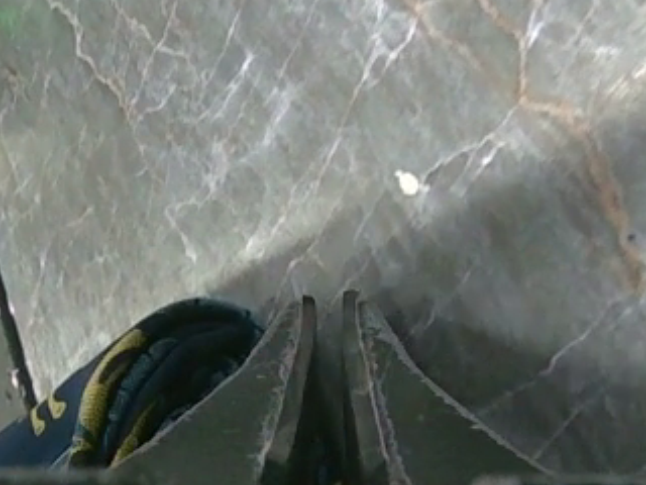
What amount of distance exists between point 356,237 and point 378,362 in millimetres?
42

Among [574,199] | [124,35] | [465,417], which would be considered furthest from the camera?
[124,35]

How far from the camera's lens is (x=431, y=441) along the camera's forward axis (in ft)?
0.287

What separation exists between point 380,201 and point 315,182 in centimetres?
1.6

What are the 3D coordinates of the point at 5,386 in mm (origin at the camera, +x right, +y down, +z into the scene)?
(-98, 44, 271)

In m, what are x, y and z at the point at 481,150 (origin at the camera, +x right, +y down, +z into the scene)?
(0.024, -0.014, 0.131)

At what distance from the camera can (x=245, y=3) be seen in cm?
16.6

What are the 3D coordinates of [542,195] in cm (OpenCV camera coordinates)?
(3.1, -0.7, 12.5)

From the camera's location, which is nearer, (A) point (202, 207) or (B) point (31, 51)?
(A) point (202, 207)

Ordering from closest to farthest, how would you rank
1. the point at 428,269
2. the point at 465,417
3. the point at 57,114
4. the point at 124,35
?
the point at 465,417, the point at 428,269, the point at 124,35, the point at 57,114

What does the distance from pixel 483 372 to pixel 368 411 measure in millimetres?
41

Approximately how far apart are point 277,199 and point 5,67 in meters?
0.118

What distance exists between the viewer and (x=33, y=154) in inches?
9.34

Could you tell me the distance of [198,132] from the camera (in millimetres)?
182

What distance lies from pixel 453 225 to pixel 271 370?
0.138 feet

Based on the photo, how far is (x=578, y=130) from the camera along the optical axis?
11.9cm

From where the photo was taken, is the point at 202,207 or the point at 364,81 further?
the point at 202,207

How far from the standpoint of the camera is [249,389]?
0.104 m

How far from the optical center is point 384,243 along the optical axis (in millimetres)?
148

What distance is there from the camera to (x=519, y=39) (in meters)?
0.123

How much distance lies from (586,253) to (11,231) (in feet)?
0.607

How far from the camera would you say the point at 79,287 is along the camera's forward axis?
22.8 cm
